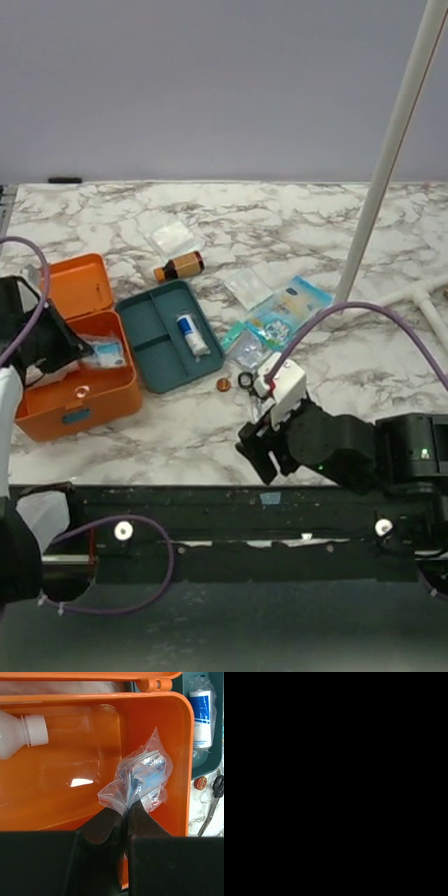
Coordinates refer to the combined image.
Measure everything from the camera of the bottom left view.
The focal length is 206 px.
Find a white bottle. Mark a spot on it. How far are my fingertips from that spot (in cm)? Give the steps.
Where the fingertips would meet: at (126, 798), depth ~ 14.9 cm
White bottle: at (3, 738), depth ~ 17.0 cm
Forward = object depth - fingertip depth = 17.0 - 14.9 = 2.1 cm
Right of the fingertips ~ -10.4 cm
Down from the fingertips ~ -4.7 cm
Straight-line distance = sqrt(forward**2 + right**2 + down**2) = sqrt(2.1**2 + (-10.4)**2 + (-4.7)**2) = 11.6 cm
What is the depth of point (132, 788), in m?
0.137
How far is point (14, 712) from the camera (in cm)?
19.8
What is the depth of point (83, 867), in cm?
4.3
